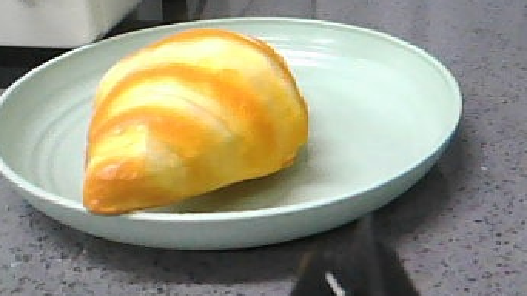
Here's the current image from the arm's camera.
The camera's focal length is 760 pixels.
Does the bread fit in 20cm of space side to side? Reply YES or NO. YES.
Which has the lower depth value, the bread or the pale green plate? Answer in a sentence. The bread is nearer the lens.
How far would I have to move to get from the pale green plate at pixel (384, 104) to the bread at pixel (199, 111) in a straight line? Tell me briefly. Roughly 13cm.
